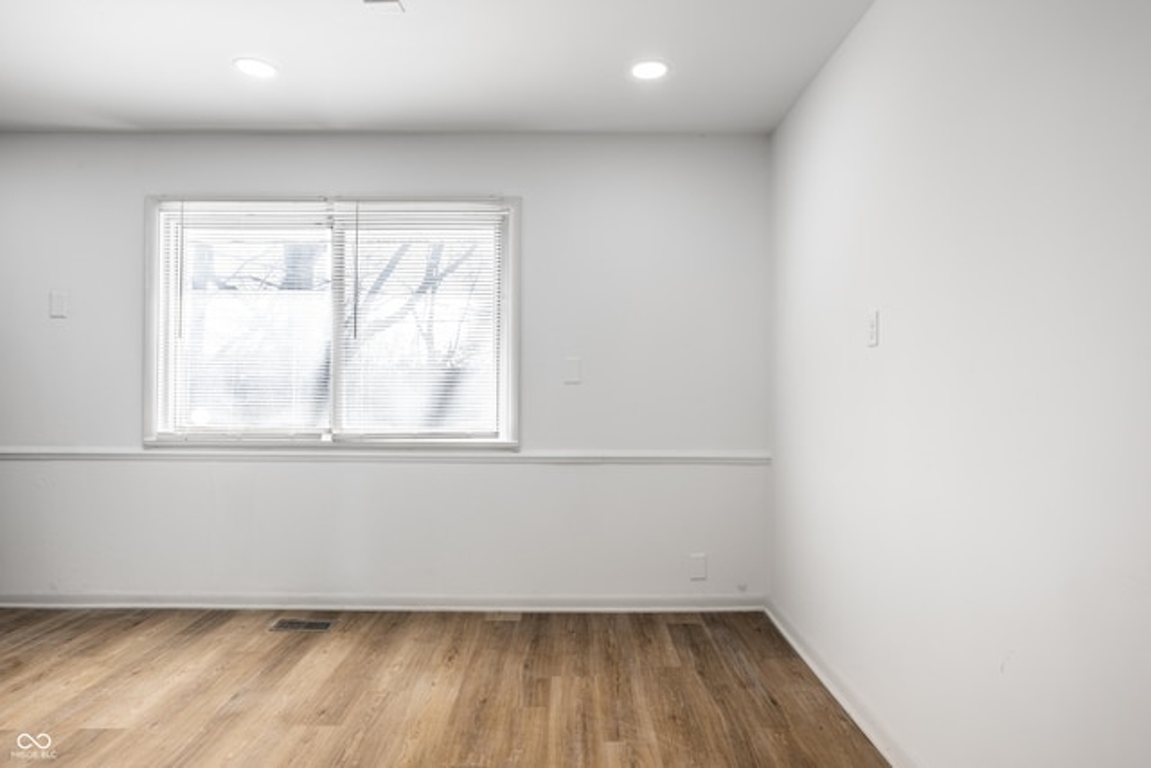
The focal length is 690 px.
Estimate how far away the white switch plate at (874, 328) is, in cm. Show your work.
Endpoints: (875, 310), (873, 347)
Physical span ≈ 13.2 cm
Apparent span = √((875 - 873)² + (347 - 310)²) = 37 px
Depth = focal length × physical span / apparent span = 690 × 13.2 / 37 = 246.2 cm
